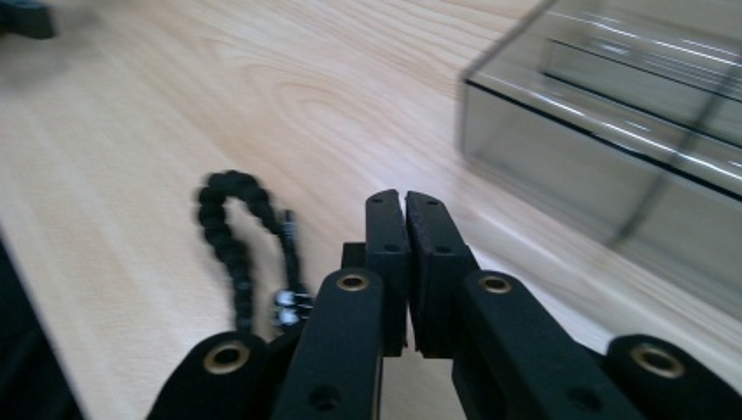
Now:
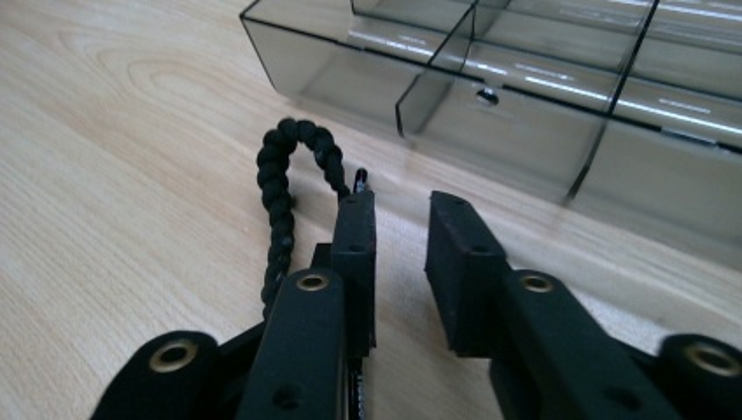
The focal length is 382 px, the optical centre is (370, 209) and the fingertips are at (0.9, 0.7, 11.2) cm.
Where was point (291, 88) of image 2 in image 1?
[470, 149]
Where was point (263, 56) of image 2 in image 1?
[466, 122]
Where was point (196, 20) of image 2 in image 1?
[349, 47]
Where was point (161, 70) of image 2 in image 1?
[312, 98]
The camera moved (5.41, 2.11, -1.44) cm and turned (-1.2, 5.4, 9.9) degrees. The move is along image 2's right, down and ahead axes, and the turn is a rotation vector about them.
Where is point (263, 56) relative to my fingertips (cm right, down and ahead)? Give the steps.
Match in image 1: (466, 122)
Lens distortion: small
Corrected for the turn = (466, 122) rotated by (1.2, -5.4, -9.9) degrees = (412, 103)
Shift in x = 412 - 263 = 149 px
Pixels from centre = 412 - 370 = 42 px
Depth = (focal length × move right - pixels from centre × move ahead) / shift = (382 × 5.41 - 42 × (-1.44)) / 149 = (2066.62 - (-60.48)) / 149 = 2127.1 / 149 = 14.3 cm
Right of the camera = (x - centre x) × depth / focal length = (263 - 370) × 14.3 / 382 = -4.0 cm
Down from the camera = (y - centre y) × depth / focal length = (56 - 209) × 14.3 / 382 = -5.7 cm
From the fingertips = (right, down, depth) - fingertips = (-4.0, -5.7, 14.3) - (0.9, 0.7, 11.2) = (-4.9, -6.4, 3.1) cm
Between the fingers? no
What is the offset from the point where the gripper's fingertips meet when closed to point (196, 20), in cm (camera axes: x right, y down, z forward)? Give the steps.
Match in image 1: (349, 47)
Lens distortion: small
Corrected for the turn = (349, 47) rotated by (1.2, -5.4, -9.9) degrees = (283, 45)
Shift in x = 283 - 196 = 87 px
Pixels from centre = 283 - 370 = -87 px
Depth = (focal length × move right - pixels from centre × move ahead) / shift = (382 × 5.41 - (-87) × (-1.44)) / 87 = (2066.62 - 125.28) / 87 = 1941.34 / 87 = 22.3 cm
Right of the camera ≈ -10.2 cm
Down from the camera ≈ -11.2 cm
From the fingertips = (right, down, depth) - fingertips = (-10.2, -11.2, 22.3) - (0.9, 0.7, 11.2) = (-11.1, -11.9, 11.1) cm
Between the fingers? no
